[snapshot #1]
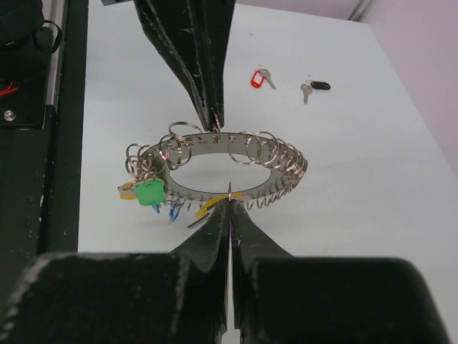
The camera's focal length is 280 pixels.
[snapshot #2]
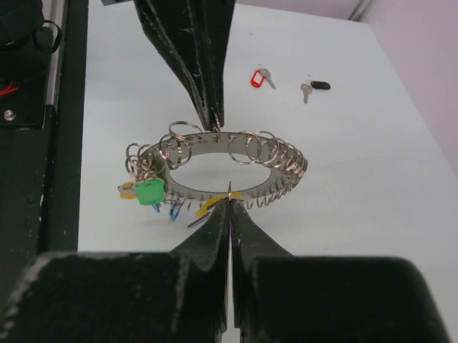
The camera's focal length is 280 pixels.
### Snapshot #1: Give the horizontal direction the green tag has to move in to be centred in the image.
Right.

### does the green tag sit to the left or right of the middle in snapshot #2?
Left.

